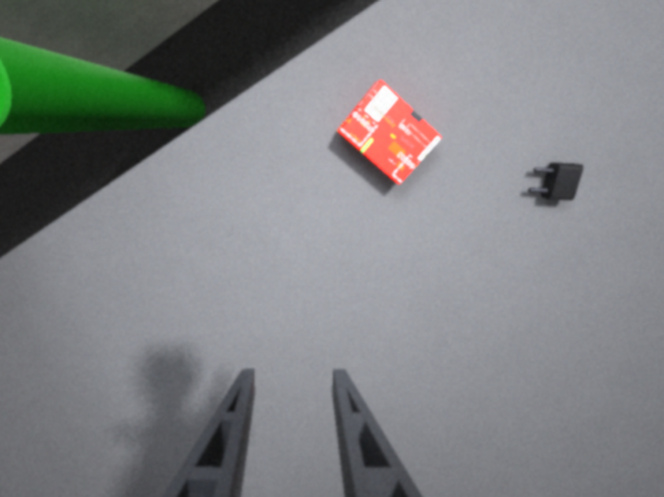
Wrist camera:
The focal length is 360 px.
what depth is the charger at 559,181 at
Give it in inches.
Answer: That's 14 inches.
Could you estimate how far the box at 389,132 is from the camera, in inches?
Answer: Estimated at 13 inches.
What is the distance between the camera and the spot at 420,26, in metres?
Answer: Roughly 0.32 metres.
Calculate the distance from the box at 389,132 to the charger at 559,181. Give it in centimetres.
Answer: roughly 17 centimetres
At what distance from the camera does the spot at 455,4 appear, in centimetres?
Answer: Roughly 32 centimetres.
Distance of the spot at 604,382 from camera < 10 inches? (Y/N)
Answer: N
